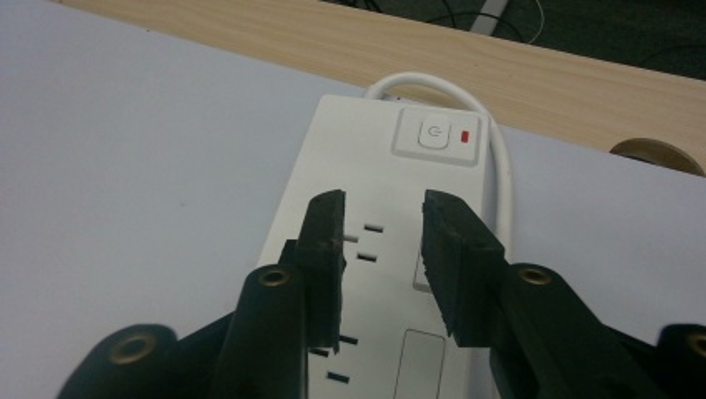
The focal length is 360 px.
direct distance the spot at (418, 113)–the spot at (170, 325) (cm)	14.9
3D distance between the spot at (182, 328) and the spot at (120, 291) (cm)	3.8
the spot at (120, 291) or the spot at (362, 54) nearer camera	spot at (120, 291)
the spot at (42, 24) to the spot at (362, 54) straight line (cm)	25.7
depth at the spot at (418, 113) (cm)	17.2
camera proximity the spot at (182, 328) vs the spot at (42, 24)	spot at (182, 328)
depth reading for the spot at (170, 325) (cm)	16.1
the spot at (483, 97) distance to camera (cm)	23.7
